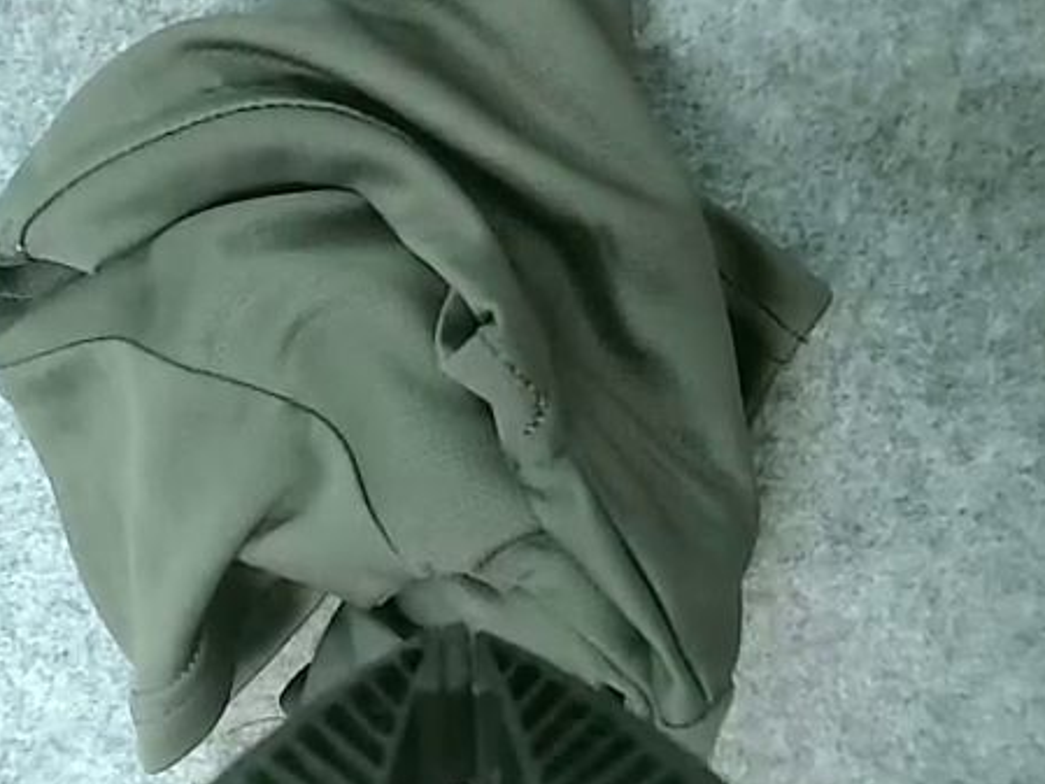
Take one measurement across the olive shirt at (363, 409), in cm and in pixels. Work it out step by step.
Actual size ≈ 17.2 cm
Edges: (66, 528), (776, 246)
Size in pixels = √((776 − 66)² + (528 − 246)²) = 764 px
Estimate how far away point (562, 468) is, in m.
0.167
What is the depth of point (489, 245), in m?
0.181
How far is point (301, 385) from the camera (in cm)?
19.0
